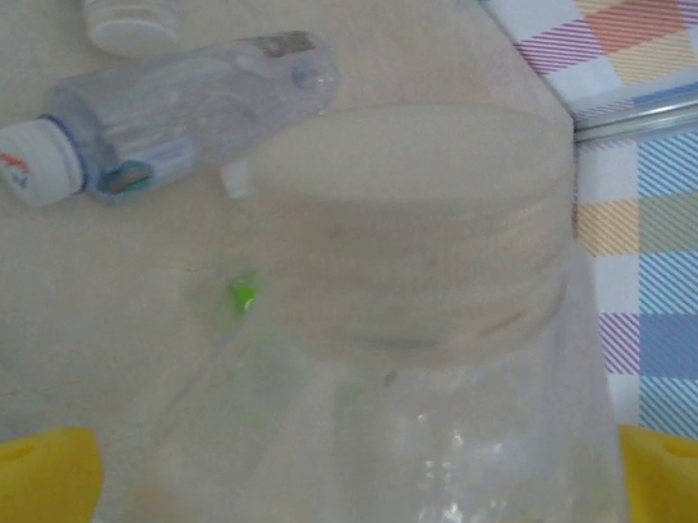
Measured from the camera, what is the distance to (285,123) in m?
0.284

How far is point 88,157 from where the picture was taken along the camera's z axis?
0.194m

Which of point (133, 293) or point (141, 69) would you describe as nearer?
point (141, 69)

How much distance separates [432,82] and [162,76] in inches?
12.46

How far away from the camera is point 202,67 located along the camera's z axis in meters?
0.234

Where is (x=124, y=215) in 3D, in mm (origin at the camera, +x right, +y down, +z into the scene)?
(-113, -23, 249)

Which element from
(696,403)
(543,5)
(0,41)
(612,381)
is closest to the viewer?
(0,41)

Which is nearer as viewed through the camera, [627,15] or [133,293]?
[133,293]

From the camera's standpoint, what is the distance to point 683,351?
26.57 inches

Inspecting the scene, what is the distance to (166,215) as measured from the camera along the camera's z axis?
0.875 feet

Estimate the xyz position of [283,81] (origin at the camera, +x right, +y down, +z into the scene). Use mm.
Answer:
(-36, -97, 271)

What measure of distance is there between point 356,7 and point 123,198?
0.255 metres

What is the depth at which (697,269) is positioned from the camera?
0.686 meters

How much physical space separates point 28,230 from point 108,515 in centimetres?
13.8

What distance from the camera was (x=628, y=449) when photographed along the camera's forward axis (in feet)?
0.281

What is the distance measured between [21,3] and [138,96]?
0.076 m

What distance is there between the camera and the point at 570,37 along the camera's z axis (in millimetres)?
619
